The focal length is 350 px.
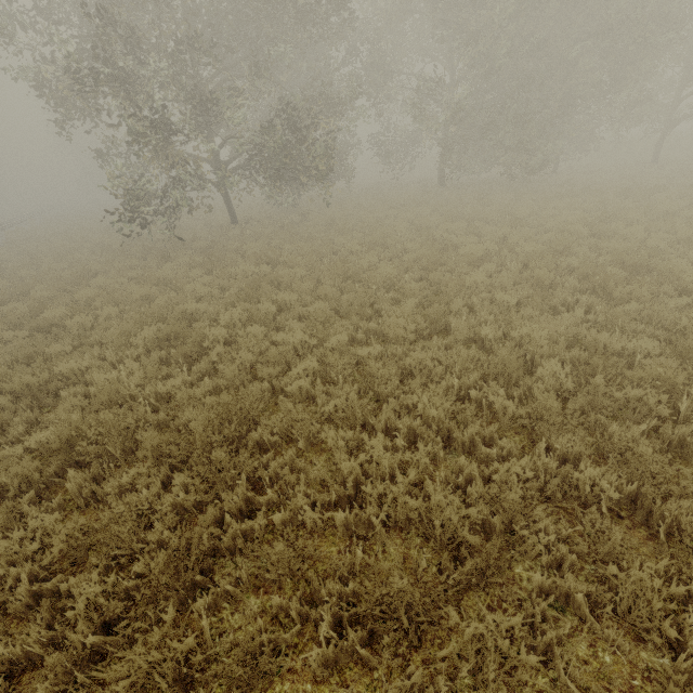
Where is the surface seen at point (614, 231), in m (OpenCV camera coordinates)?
(8.55, -3.68, 11.05)

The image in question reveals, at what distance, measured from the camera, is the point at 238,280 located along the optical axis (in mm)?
10188

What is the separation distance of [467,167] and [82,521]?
2475cm

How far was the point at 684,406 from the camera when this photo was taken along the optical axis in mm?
4129

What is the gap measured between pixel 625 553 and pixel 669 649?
699 millimetres

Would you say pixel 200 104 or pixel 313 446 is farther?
pixel 200 104

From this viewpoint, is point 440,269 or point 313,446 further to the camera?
point 440,269

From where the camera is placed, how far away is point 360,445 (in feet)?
15.1

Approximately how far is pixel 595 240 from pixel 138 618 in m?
12.0

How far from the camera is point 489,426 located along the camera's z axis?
4.31 meters

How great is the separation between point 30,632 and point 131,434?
2.41 meters

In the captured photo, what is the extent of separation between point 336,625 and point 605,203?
59.1 feet

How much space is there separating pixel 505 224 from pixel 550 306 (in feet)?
20.1

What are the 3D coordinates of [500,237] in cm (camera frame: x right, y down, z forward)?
(508, -358, 1141)

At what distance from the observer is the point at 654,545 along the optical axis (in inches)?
125

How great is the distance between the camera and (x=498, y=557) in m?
2.88

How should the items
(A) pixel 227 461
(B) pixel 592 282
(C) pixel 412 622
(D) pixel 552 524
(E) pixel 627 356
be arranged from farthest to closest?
(B) pixel 592 282 > (E) pixel 627 356 > (A) pixel 227 461 > (D) pixel 552 524 > (C) pixel 412 622

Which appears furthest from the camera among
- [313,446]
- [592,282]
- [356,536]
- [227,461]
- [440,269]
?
[440,269]

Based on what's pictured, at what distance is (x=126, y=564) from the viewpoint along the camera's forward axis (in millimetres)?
3555

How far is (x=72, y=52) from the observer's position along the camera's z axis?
37.4 ft

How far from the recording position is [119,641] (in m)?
2.88

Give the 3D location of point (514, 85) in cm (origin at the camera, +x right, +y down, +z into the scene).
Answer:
(863, -1340, 1775)

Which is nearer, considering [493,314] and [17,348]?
[493,314]
